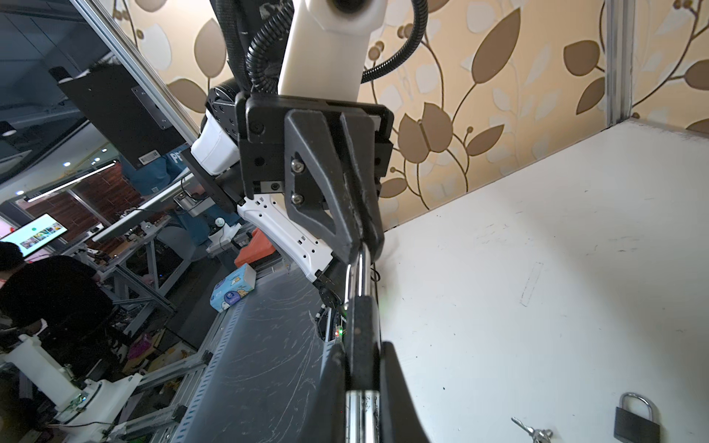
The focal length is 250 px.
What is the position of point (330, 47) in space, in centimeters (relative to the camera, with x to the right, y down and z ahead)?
(-1.8, -8.6, 13.5)

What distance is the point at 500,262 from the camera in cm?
49.0

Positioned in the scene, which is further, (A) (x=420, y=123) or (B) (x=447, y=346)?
(A) (x=420, y=123)

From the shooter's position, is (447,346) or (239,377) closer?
(447,346)

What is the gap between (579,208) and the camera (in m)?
0.496

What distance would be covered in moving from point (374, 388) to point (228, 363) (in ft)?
2.398

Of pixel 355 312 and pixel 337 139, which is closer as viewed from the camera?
pixel 355 312

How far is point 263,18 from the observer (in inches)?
6.76

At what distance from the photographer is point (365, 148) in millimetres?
135

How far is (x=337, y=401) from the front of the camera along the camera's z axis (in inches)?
2.58

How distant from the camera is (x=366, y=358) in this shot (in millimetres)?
83

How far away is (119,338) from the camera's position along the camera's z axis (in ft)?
7.128

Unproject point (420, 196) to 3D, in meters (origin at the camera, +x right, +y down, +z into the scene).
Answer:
(0.181, -0.056, 0.784)

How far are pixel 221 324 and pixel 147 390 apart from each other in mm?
249

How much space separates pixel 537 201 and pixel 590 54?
378 millimetres

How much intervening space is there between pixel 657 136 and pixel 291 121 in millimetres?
795

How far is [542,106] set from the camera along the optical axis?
0.661 m

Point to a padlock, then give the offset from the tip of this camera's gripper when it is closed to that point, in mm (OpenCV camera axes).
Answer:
(637, 426), offset (285, 156, 163)
